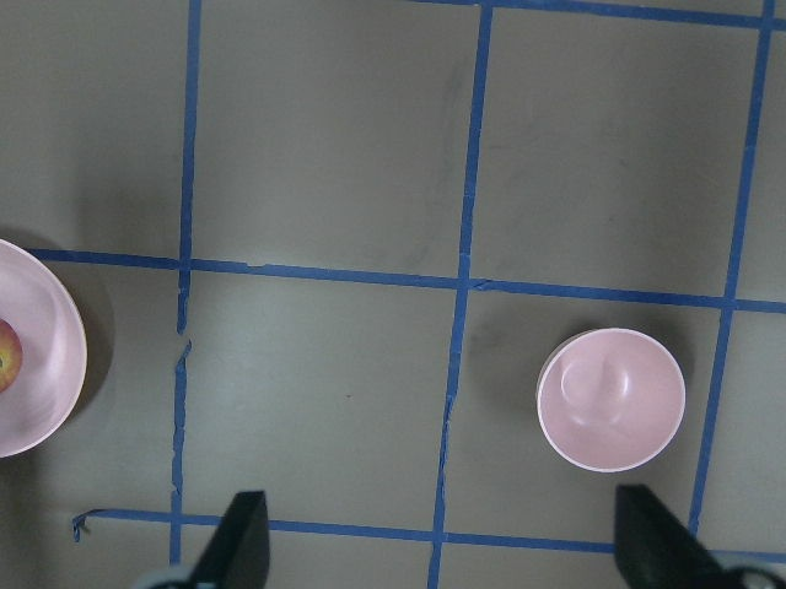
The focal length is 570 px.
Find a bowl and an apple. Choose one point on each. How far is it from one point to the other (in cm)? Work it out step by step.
Bowl: at (609, 385), depth ≈ 50.9 cm
Apple: at (9, 340), depth ≈ 47.3 cm
Offset across the image ≈ 51.5 cm
Depth offset = 50.9 − 47.3 = 3.6 cm
Straight-line distance = √(offset across the image² + depth offset²) = √(51.5² + 3.6²) = 51.6 cm
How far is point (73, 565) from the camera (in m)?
0.53
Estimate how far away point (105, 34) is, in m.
0.47
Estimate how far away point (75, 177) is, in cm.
48.6
